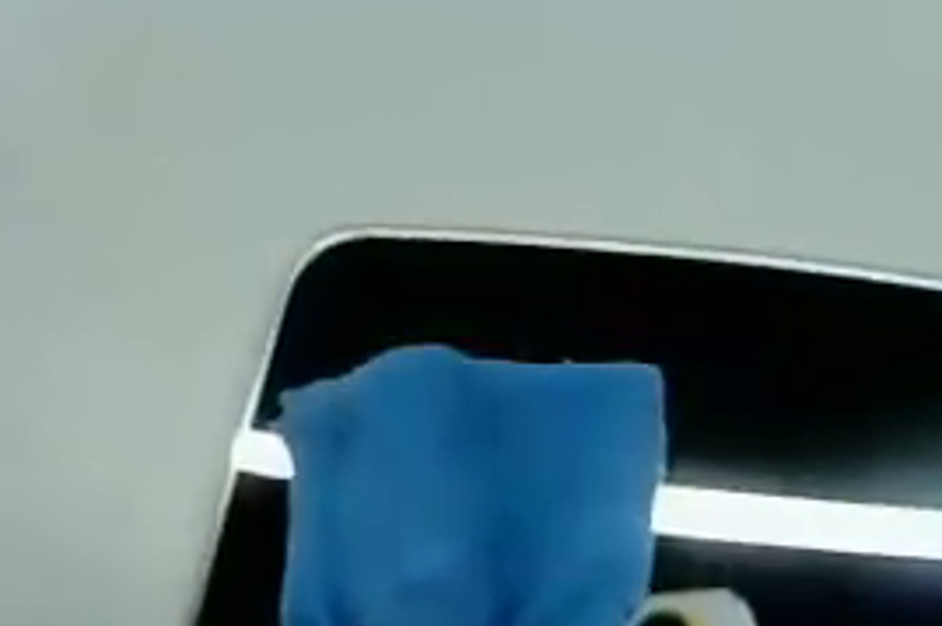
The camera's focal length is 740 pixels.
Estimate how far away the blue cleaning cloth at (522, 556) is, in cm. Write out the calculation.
Real span ≈ 5.9 cm
Opposite edges: (289, 539), (649, 566)
Span in pixels = √((649 − 289)² + (566 − 539)²) = 361 px
Depth = focal length × real span ÷ span in pixels = 740 × 5.9 ÷ 361 = 12.1 cm
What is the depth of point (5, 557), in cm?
18.9
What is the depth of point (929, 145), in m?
0.142
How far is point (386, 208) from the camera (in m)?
0.184
